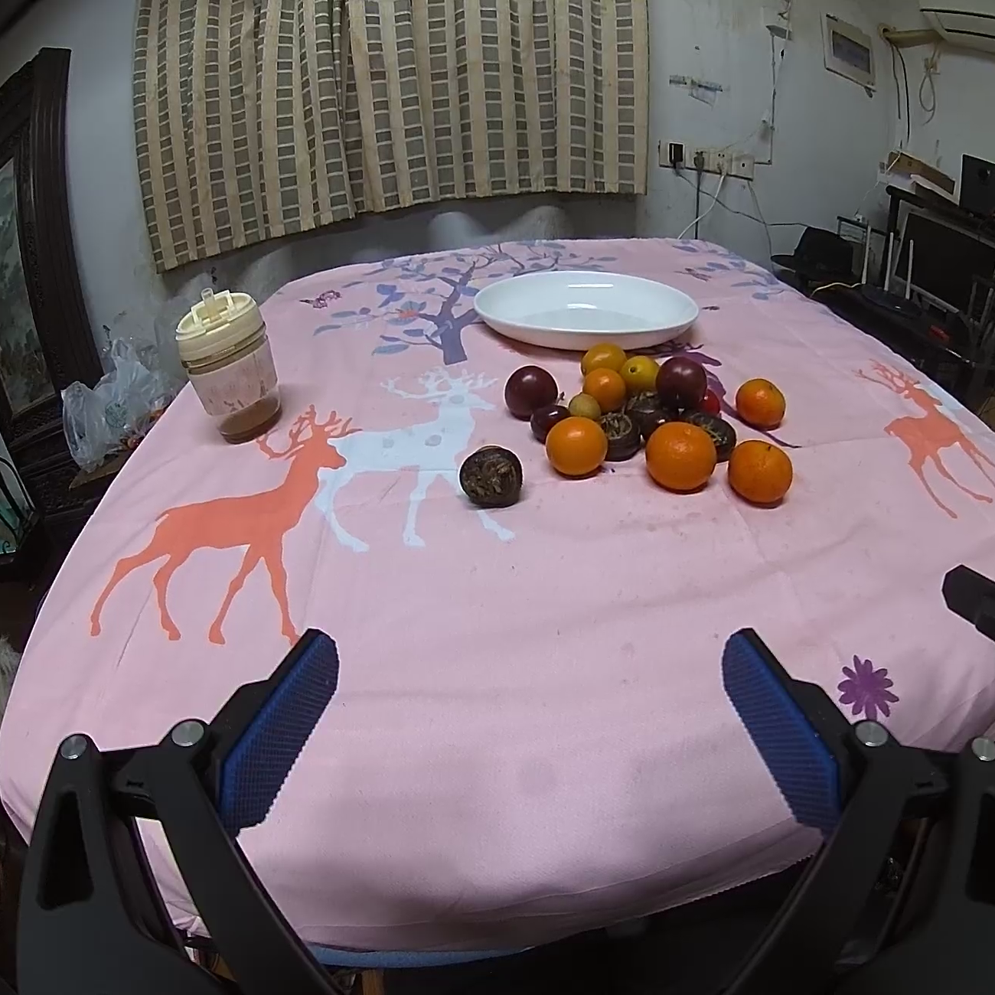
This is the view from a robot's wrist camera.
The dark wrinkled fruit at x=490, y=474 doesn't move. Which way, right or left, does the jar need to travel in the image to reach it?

right

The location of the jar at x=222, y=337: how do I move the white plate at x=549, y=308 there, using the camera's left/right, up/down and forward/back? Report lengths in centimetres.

27.2 cm to the left, 10.8 cm down and 24.7 cm back

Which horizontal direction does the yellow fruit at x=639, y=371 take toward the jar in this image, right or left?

left

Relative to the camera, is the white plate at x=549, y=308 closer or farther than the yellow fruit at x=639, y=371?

farther

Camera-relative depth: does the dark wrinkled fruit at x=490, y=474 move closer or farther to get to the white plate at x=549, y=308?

farther

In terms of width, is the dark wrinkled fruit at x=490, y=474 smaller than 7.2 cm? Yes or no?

yes

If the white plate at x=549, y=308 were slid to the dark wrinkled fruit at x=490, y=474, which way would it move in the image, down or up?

down

